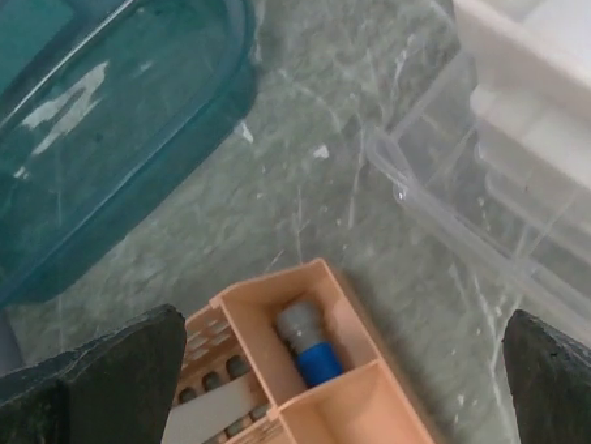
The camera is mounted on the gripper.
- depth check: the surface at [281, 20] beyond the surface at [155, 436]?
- Yes
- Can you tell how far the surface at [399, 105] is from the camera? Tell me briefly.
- Close to 45.4 cm.
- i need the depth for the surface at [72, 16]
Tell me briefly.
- 57.6 cm, roughly.
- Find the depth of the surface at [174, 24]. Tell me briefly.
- 56.0 cm, roughly.
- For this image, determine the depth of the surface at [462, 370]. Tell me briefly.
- Around 38.3 cm.
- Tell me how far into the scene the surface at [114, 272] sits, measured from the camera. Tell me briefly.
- 51.4 cm, roughly.
